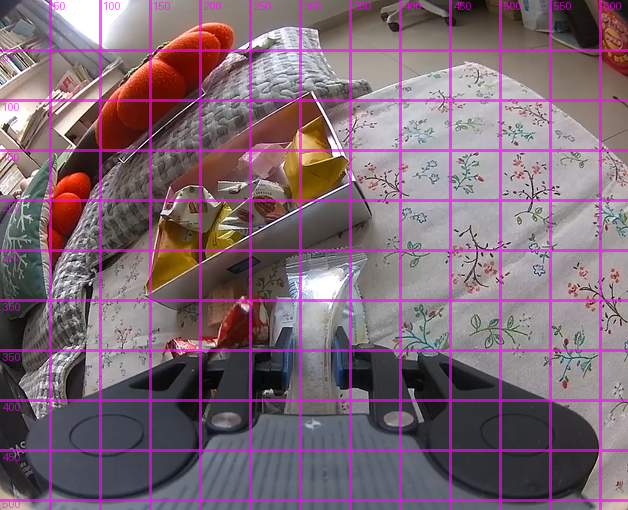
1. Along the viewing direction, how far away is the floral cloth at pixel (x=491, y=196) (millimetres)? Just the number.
204
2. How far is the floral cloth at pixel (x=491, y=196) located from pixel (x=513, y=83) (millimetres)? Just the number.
209
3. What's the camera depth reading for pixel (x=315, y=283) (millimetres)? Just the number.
146
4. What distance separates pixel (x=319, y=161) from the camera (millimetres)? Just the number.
227
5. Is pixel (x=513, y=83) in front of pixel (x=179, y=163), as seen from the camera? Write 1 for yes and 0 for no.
1
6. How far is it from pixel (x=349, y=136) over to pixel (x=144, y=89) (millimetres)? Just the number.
367
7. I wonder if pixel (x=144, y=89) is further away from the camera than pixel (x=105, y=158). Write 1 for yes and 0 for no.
0
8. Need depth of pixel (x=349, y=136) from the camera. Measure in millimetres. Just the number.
317
